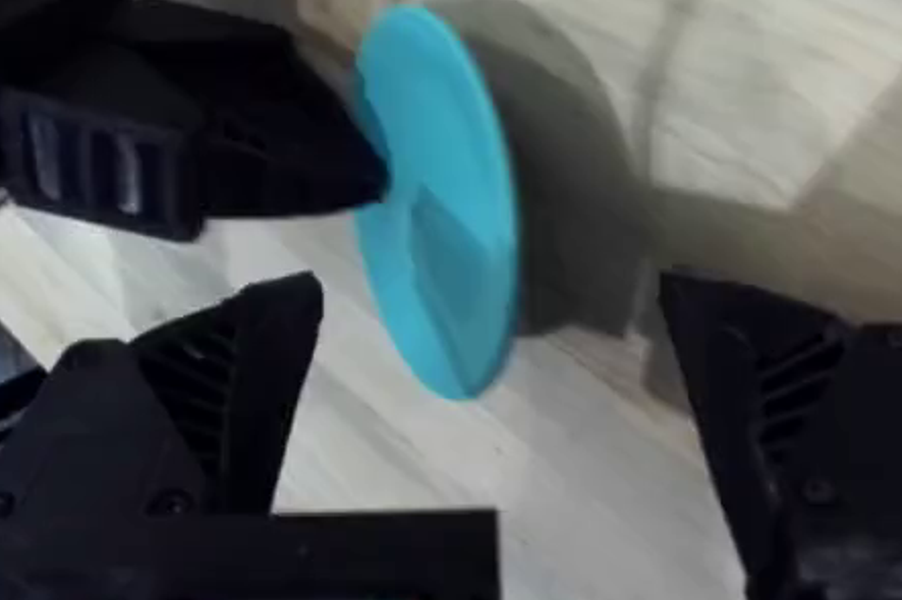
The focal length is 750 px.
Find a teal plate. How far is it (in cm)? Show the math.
Position in the image: (438, 232)
Endpoints: (437, 17), (437, 391)
Size in pixels = 391 - 17 = 374 px
True size ≈ 11.1 cm
Distance from the camera = focal length × true size / size in pixels = 750 × 11.1 / 374 = 22.3 cm
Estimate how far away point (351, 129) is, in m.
0.249
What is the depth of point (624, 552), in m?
0.260
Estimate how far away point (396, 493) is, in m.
0.330
